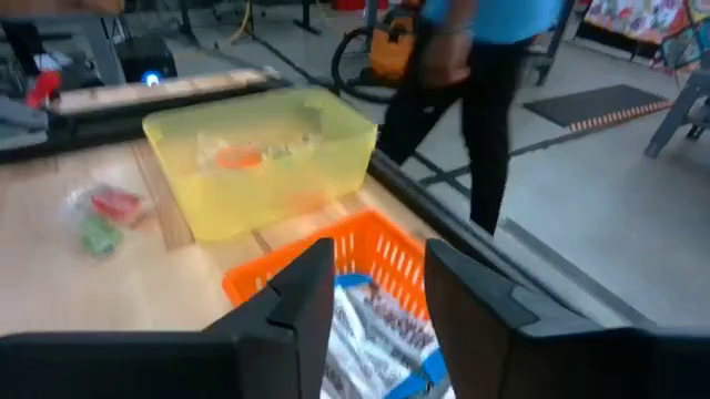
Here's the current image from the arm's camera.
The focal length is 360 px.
> Find the depth of pixel column 54, row 129. Report lengths in millimetres. Answer in a sentence.
It's 391 mm away.
> Compute the depth of pixel column 586, row 57 in camera coordinates. Report lengths in millimetres. Answer in a sentence.
It's about 4025 mm away.
> Now find how far pixel column 589, row 223 is from pixel column 54, row 129. Report lengths in millimetres. Tell me briefly.
roughly 1939 mm
> Find the depth of the orange basket located at column 383, row 261. Report lengths in millimetres. Answer in a sentence.
The orange basket located at column 383, row 261 sits about 255 mm away.
